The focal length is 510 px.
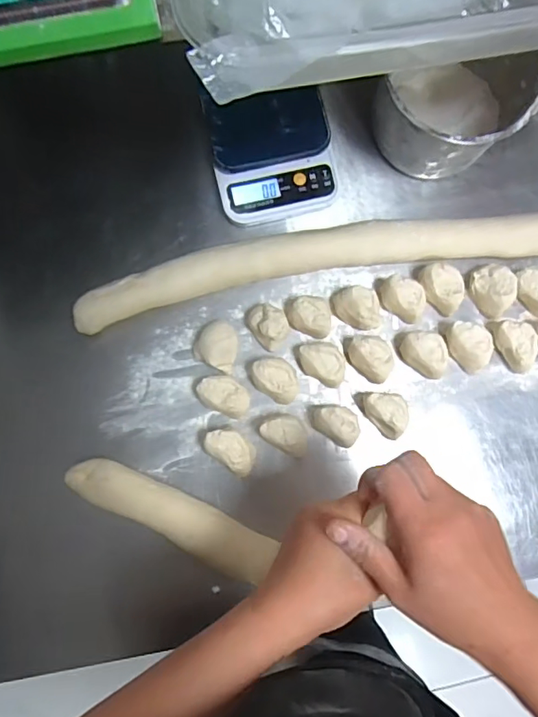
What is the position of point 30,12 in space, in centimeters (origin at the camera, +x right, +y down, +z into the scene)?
(-13.7, -19.8, 29.0)

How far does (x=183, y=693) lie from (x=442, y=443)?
0.37m

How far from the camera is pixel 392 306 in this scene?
1.831 feet

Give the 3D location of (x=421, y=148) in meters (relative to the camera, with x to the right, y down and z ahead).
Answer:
(0.158, -0.218, 0.528)

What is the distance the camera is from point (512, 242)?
57.3 cm

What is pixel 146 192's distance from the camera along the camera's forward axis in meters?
0.58

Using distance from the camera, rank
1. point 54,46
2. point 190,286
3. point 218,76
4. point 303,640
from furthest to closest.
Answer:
point 190,286 > point 303,640 > point 54,46 > point 218,76

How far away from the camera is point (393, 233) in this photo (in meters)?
0.55

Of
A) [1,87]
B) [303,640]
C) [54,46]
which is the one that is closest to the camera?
[54,46]

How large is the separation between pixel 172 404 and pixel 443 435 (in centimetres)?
30.3

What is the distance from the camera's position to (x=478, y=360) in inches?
21.32

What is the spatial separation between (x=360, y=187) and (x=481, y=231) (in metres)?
0.14

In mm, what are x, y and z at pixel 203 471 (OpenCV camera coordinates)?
(-70, 121, 543)

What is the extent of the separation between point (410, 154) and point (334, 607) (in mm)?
447

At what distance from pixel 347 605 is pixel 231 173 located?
1.436ft

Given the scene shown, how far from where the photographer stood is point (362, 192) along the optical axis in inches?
23.17

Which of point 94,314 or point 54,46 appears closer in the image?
point 54,46

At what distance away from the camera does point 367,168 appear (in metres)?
0.59

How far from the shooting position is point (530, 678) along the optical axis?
303mm

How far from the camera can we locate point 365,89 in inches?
24.67

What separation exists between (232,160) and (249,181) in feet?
0.09

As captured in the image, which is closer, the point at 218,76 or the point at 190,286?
the point at 218,76

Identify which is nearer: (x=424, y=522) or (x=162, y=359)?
(x=424, y=522)
